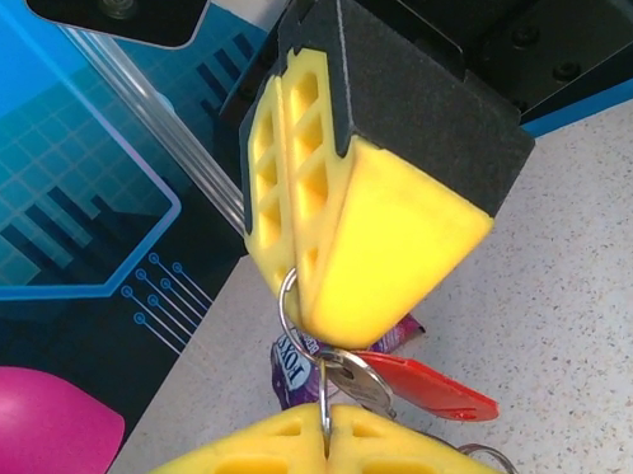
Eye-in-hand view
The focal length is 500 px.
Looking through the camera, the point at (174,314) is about 0.77 meters away.
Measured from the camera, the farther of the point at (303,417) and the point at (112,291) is the point at (112,291).
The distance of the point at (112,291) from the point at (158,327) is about 0.09 meters.
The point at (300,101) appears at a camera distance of 0.11 meters.
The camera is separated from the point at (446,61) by 0.12 meters.
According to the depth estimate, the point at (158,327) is 0.74 meters from the camera.
